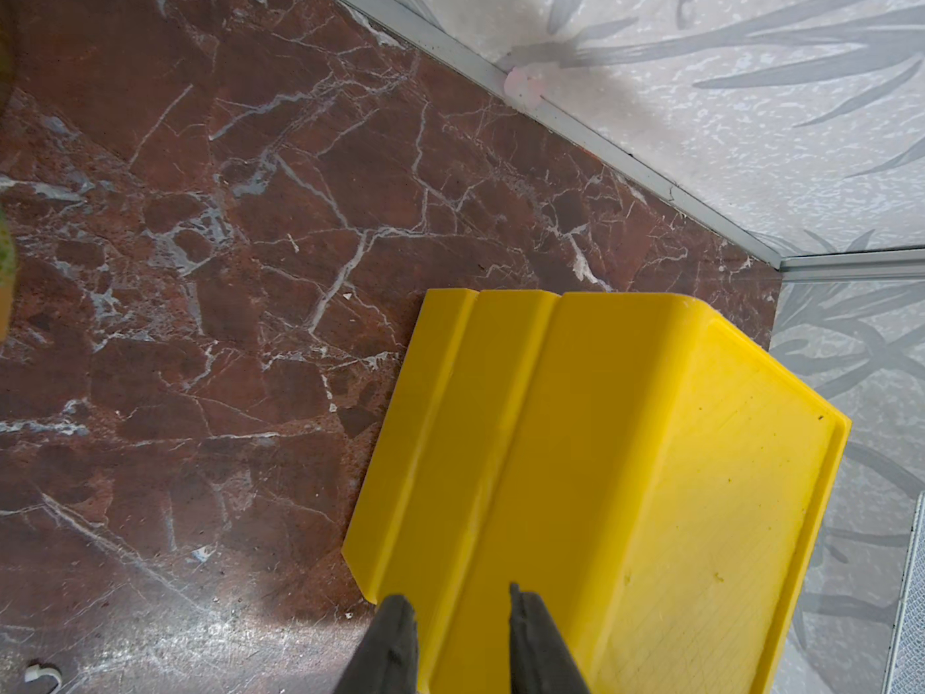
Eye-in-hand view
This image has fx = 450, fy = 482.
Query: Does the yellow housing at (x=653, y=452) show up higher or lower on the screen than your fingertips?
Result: higher
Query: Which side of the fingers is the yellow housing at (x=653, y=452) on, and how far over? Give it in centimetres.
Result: right 7.2 centimetres
